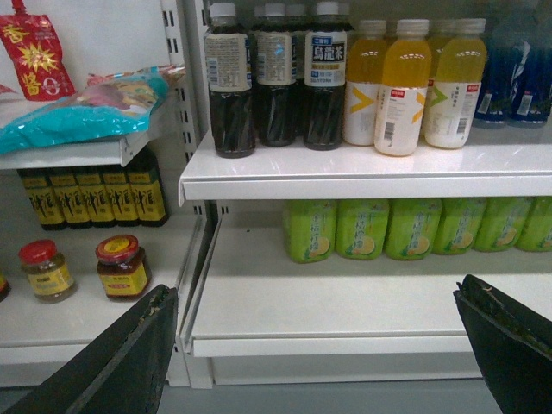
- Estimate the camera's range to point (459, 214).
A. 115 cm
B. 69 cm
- B.
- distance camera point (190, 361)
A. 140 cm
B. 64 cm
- B.
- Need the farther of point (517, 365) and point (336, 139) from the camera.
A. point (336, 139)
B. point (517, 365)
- A.
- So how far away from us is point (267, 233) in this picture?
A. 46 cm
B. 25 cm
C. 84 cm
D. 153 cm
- C.
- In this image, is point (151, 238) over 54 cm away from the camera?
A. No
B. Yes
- B.
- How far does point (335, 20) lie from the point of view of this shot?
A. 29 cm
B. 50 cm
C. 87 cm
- B.
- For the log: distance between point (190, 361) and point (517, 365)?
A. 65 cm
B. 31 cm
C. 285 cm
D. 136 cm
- A.
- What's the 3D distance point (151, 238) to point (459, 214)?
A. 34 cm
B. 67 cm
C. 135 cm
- B.
